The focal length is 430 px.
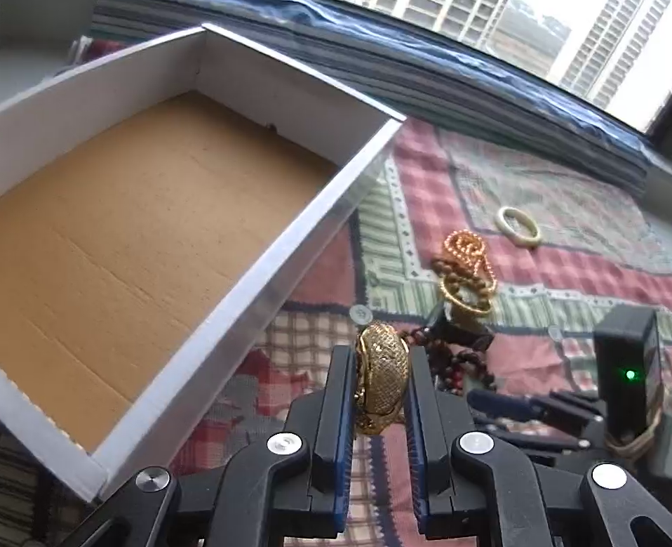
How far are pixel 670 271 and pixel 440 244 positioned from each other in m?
0.544

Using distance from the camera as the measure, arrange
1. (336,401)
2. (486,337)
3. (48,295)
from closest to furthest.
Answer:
(336,401), (48,295), (486,337)

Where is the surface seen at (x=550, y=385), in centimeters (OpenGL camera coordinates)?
(21.8, -11.8, -39.7)

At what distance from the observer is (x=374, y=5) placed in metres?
0.704

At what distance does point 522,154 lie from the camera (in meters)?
0.719

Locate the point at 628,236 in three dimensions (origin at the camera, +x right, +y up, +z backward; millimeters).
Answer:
(558, 64, -691)

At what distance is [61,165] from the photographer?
37.9 cm

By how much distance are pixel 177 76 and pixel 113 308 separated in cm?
33.6

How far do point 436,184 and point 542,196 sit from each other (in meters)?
0.221

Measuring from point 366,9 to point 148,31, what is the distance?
39.3 cm

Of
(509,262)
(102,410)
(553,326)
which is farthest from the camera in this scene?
(509,262)

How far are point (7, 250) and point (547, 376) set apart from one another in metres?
0.532

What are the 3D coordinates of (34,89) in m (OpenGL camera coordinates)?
(-0.285, 0.162, -0.303)

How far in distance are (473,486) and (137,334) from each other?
294mm

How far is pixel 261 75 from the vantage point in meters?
0.492

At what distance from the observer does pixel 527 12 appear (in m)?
0.713

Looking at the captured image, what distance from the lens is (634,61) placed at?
76.9 centimetres

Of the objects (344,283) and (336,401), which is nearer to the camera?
(336,401)

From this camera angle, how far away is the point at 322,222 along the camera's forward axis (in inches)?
13.04

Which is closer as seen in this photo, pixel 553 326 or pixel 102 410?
pixel 102 410

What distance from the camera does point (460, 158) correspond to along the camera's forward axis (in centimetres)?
64.6

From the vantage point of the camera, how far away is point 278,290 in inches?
12.31

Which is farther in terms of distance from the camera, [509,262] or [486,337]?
[509,262]
